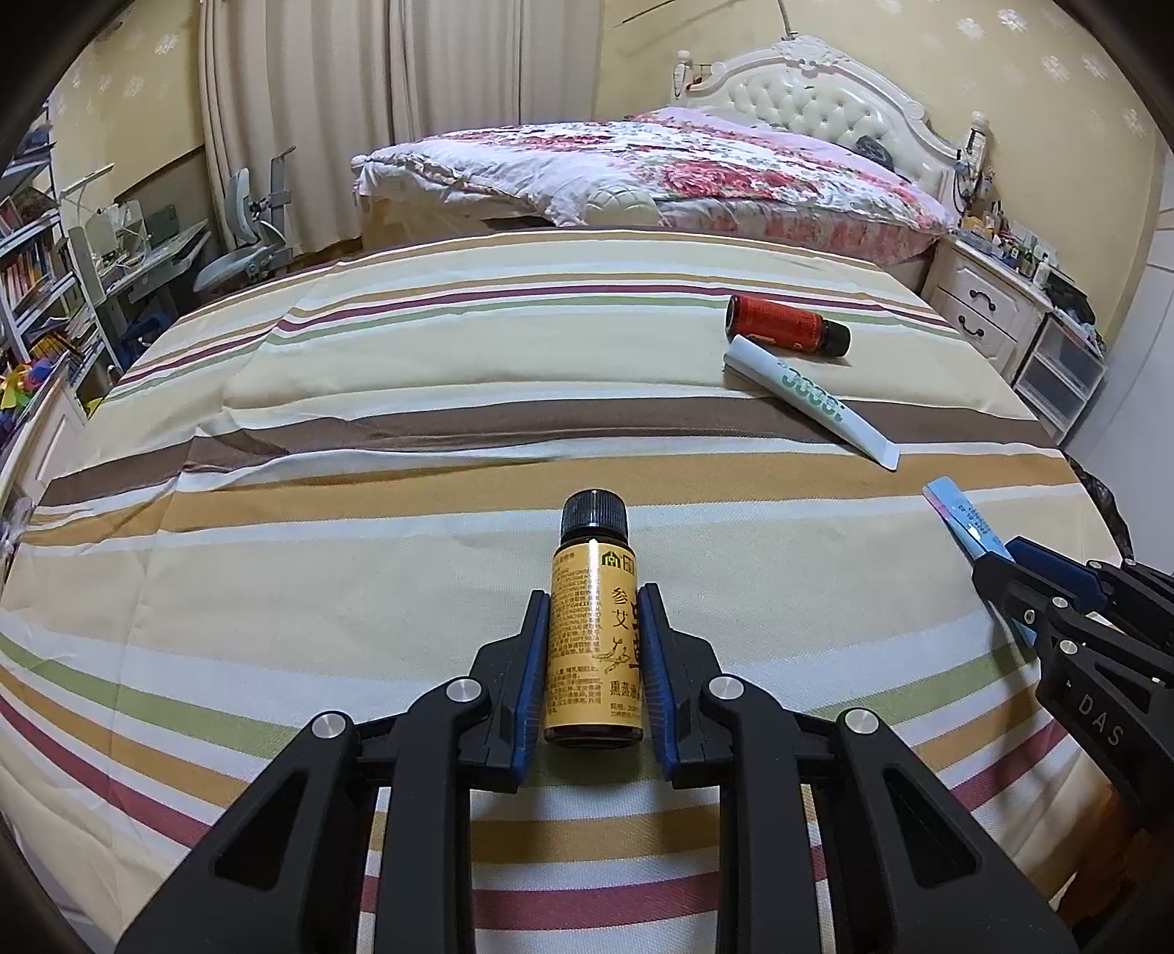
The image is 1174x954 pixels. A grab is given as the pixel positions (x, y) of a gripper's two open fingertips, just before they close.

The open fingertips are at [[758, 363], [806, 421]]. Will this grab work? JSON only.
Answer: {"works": false, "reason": "slips"}

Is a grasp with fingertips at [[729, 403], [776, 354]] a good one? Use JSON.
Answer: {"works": true}

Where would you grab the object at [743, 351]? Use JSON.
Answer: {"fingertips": [[798, 429], [829, 390]]}

